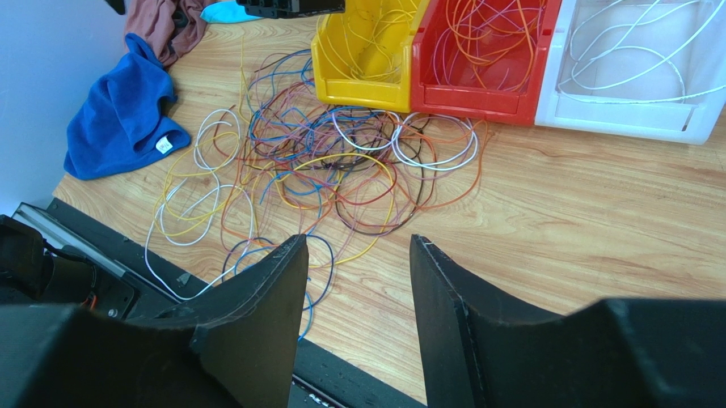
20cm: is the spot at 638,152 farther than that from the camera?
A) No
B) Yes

B

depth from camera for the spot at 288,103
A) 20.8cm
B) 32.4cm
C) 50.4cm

C

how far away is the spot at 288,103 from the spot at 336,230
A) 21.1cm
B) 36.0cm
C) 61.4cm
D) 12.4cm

A

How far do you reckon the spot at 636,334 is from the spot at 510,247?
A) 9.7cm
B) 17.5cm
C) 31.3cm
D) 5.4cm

C

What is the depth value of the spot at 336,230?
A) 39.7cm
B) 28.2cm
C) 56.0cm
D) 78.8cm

A

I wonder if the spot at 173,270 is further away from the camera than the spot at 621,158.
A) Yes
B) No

A

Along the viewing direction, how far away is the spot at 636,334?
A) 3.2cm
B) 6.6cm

A

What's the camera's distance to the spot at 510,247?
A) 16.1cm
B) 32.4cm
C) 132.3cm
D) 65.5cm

B

